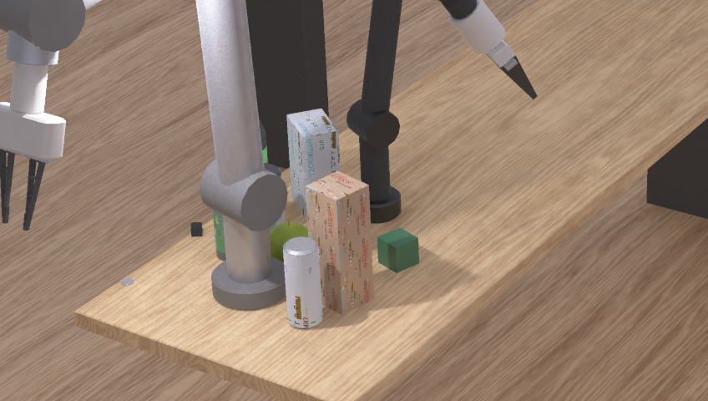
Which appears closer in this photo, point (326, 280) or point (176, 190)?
point (326, 280)

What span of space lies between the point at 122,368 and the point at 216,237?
1.150 meters

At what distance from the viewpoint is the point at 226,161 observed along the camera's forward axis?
3.026 metres

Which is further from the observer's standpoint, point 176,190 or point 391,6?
point 176,190

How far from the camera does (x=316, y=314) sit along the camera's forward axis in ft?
10.028

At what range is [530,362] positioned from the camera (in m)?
4.279

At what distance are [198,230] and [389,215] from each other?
0.314 m

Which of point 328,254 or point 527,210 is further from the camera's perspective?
point 527,210

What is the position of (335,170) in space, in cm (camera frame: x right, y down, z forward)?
(-3.1, -4.9, 333.5)

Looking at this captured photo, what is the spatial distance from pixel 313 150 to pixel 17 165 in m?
2.050

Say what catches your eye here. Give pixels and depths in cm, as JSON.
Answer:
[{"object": "can", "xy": [302, 282], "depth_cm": 302.3}]

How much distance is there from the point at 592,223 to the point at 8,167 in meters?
2.250

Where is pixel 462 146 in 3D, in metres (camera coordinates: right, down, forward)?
(0.190, -0.095, 3.582)

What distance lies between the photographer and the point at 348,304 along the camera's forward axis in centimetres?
309.6

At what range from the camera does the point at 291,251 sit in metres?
3.006

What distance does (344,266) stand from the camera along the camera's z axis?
306.2 centimetres

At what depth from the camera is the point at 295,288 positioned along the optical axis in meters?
3.030

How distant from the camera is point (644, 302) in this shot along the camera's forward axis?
14.676ft
